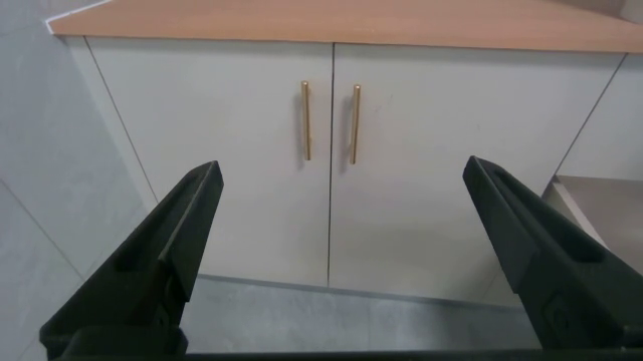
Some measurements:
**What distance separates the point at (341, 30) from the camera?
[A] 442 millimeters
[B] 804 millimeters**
[A] 442 millimeters

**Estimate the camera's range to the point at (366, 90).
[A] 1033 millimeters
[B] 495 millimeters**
[B] 495 millimeters

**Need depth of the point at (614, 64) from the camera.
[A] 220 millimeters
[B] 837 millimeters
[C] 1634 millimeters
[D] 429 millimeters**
[D] 429 millimeters

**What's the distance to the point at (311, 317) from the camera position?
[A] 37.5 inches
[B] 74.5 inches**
[A] 37.5 inches

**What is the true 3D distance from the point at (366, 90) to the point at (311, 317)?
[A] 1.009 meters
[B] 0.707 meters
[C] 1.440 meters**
[B] 0.707 meters

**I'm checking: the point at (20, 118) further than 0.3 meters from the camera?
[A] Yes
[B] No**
[A] Yes

